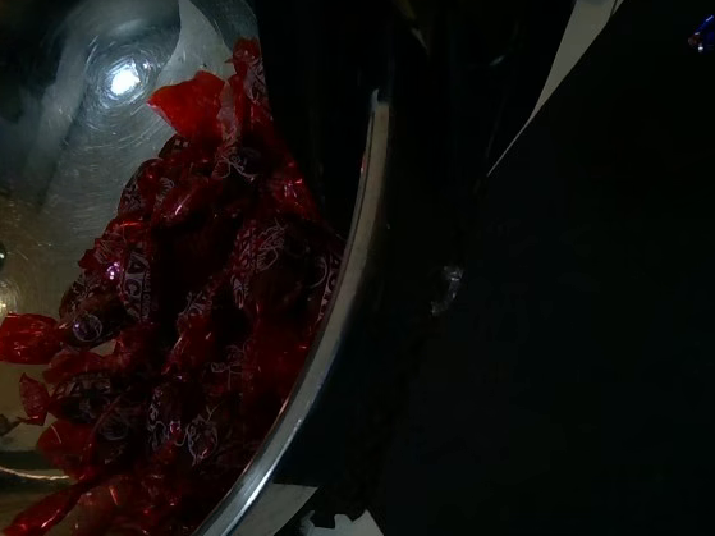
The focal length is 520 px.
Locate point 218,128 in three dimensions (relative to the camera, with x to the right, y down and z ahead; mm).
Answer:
(-41, -41, 152)

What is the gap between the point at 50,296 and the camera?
0.167m

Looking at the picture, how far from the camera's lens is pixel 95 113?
17.0 cm

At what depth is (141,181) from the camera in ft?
0.483

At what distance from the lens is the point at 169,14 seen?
0.593 ft

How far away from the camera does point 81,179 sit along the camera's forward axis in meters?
0.170

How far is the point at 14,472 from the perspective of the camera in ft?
0.540

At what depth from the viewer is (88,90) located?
0.172m

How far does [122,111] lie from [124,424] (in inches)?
3.92

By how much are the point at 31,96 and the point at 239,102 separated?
0.085 meters

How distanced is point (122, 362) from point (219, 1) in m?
0.115

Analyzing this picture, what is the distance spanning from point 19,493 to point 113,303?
0.071 metres

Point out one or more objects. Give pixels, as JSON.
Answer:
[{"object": "candy", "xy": [179, 357]}]

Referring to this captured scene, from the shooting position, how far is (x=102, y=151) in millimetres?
166

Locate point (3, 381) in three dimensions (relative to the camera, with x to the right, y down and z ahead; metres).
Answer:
(-0.116, 0.037, 0.166)
